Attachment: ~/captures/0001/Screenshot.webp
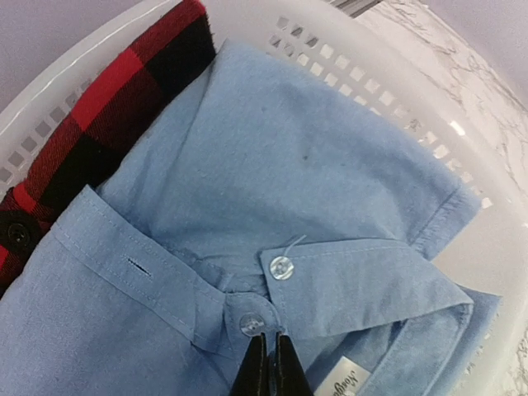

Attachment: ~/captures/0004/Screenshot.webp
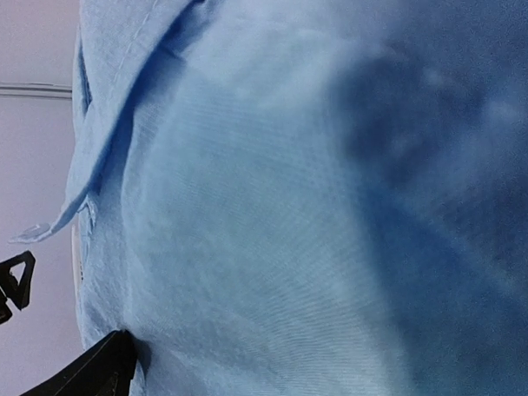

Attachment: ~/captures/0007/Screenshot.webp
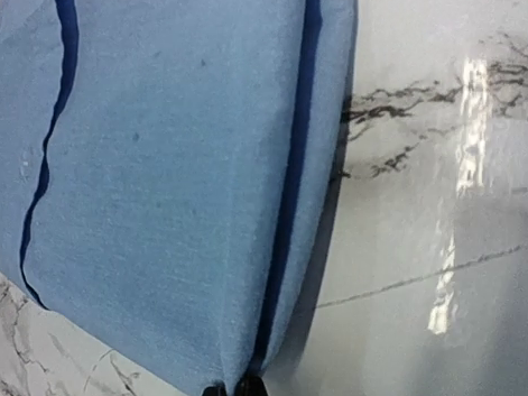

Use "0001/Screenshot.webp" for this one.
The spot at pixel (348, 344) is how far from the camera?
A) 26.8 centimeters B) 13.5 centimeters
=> B)
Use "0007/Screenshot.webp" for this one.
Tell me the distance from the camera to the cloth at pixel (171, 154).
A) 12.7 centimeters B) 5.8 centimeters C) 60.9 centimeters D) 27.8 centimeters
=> A)
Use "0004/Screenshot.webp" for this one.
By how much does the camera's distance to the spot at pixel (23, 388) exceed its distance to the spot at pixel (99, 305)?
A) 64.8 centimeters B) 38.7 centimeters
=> B)
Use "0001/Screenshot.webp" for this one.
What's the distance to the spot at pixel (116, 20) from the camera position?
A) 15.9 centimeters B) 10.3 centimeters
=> B)
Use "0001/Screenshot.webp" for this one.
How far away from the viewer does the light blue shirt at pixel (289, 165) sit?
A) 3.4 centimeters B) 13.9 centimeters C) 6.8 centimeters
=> B)
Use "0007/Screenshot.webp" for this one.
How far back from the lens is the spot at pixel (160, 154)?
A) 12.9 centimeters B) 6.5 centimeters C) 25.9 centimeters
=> A)
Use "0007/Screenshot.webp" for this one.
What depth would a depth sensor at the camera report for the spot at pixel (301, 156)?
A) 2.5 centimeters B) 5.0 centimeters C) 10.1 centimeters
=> C)
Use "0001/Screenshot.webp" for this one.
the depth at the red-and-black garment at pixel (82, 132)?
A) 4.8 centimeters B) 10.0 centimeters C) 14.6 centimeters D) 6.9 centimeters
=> B)
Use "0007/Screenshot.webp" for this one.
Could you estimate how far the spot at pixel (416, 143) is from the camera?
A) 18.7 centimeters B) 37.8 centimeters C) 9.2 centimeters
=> C)
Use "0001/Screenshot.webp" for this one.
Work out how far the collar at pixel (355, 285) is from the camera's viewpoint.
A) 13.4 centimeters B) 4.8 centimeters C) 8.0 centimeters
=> A)
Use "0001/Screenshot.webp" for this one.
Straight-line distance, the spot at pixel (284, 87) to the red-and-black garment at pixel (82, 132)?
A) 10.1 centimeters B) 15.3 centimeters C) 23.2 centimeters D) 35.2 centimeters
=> A)
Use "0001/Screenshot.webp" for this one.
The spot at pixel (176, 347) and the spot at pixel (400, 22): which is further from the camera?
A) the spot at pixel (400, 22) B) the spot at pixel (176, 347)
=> A)
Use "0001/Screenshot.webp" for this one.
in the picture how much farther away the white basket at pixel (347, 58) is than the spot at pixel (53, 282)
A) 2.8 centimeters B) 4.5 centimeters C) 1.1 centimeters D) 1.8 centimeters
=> A)
